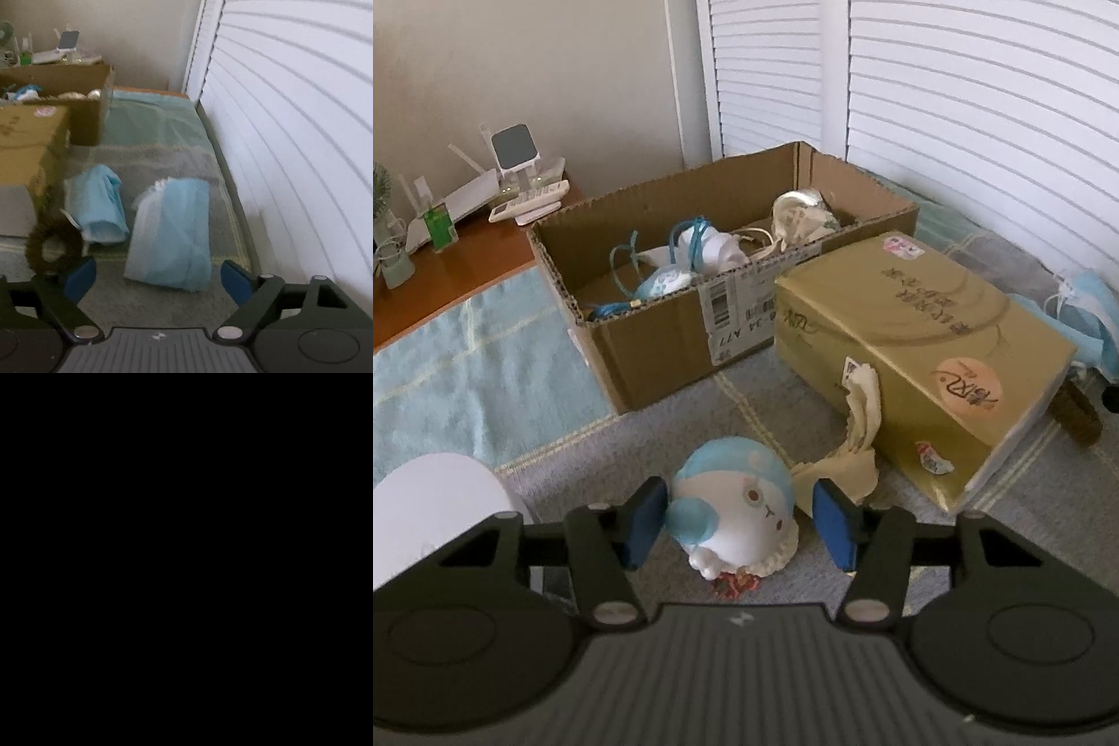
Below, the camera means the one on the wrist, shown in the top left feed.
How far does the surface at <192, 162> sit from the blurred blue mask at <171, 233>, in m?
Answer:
Around 0.133 metres.
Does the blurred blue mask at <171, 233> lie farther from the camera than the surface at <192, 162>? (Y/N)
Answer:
N
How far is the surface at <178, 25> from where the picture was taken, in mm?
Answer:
It's about 793 millimetres away.
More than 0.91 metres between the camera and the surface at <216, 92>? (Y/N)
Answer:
N
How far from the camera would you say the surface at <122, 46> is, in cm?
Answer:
It's roughly 82.2 centimetres from the lens.
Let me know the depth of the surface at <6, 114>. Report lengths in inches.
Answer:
That's 7.4 inches.
